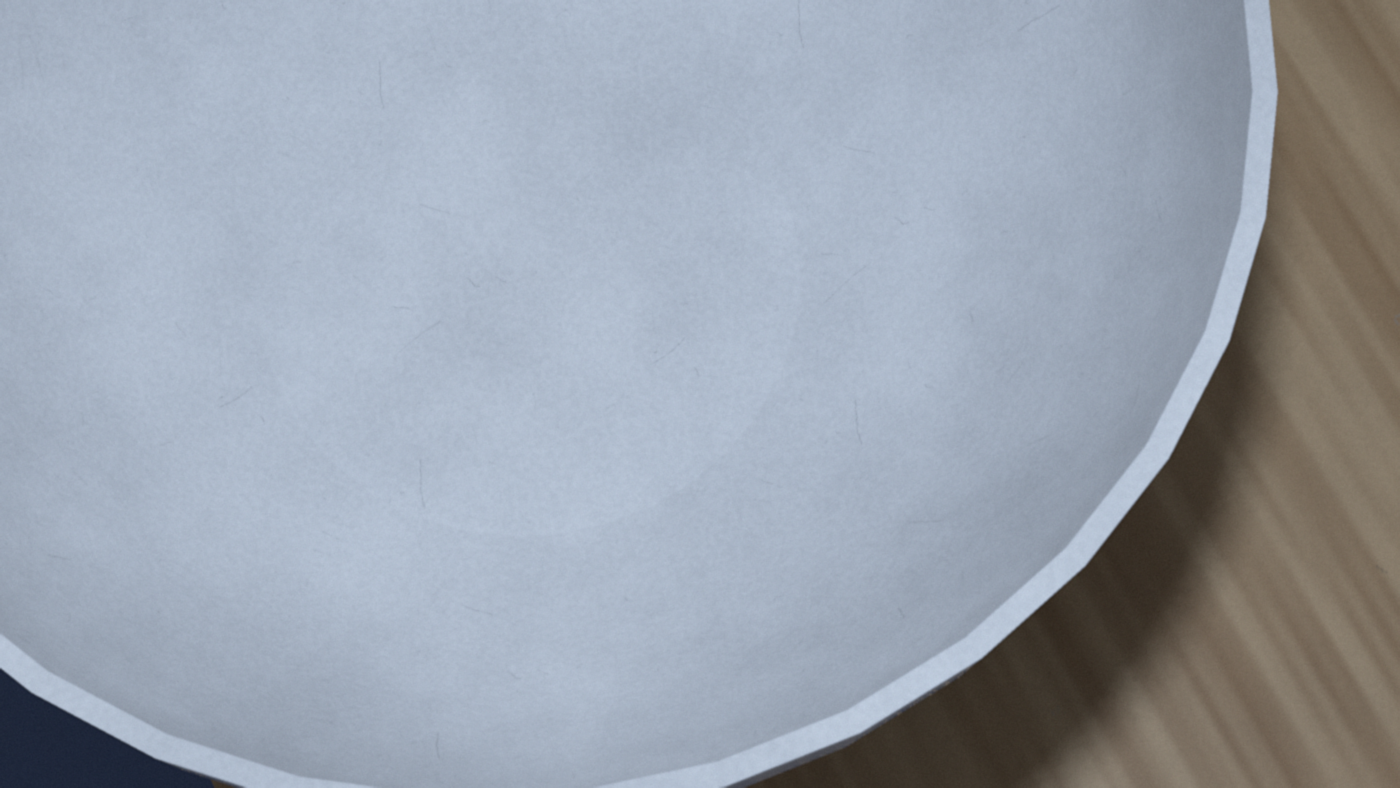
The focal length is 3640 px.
Check whether the distance from the camera to the spot at (123, 122) exceeds 300 mm. Format: JSON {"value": true}
How far apart are the spot at (895, 537) and the spot at (123, 122) in real space, point to point, in mm? Format: JSON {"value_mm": 123}
The spot at (19, 696) is further than the spot at (895, 537) by how much, in mm? Format: JSON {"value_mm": 697}
How far do you reckon the spot at (394, 689) is from the spot at (19, 696), in mm? Format: JSON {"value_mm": 728}
